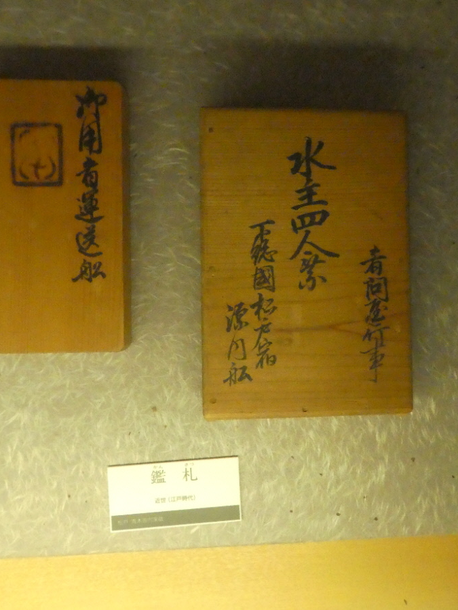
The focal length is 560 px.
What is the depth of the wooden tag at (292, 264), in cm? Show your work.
Opposite edges: (306, 110), (306, 415)
Real size ≈ 23.2 cm
Apparent size = 415 - 110 = 305 px
Depth = focal length × real size / apparent size = 560 × 23.2 / 305 = 42.6 cm
